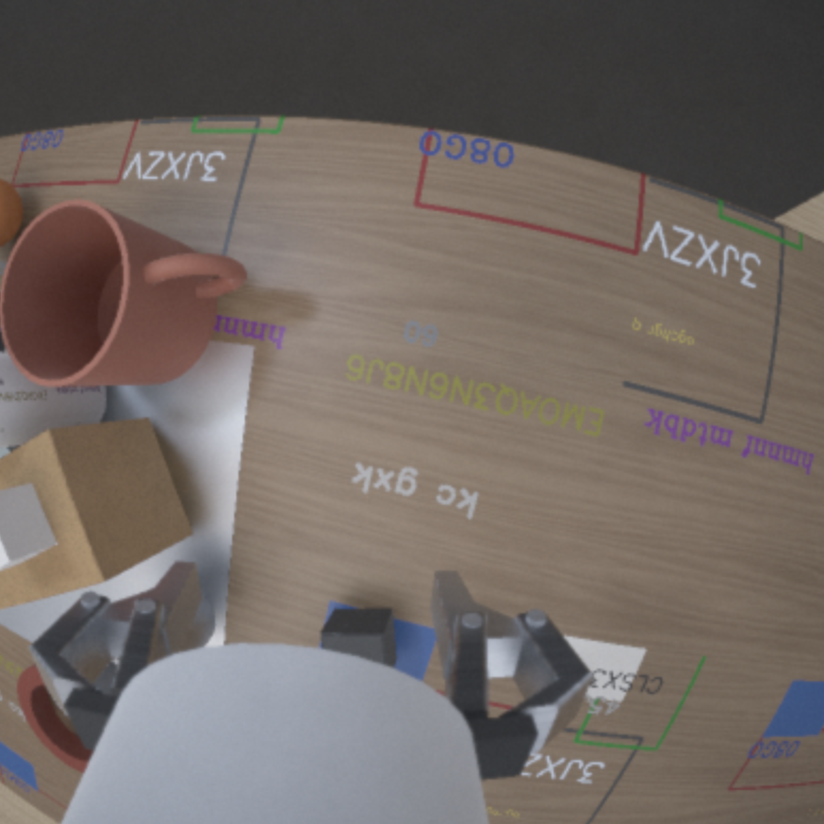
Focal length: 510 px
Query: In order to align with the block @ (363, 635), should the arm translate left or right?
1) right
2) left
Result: 1
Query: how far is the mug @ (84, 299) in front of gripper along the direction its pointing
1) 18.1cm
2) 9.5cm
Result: 1
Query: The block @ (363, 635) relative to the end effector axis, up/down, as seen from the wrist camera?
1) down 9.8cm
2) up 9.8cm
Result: 1
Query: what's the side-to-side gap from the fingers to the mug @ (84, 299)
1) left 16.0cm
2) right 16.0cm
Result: 1
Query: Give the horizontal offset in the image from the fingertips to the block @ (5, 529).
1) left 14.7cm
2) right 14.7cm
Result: 1
